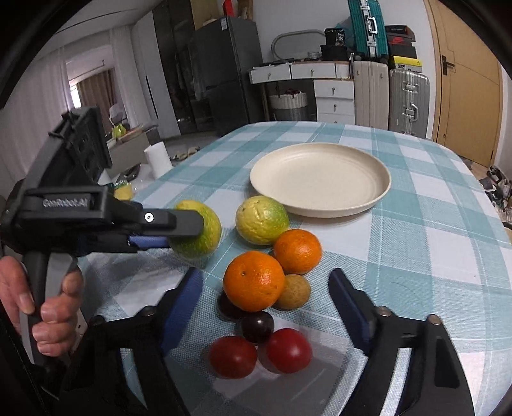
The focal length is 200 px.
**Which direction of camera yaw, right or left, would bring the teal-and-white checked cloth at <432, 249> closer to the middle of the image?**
right

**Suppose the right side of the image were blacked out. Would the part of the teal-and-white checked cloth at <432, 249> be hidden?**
yes

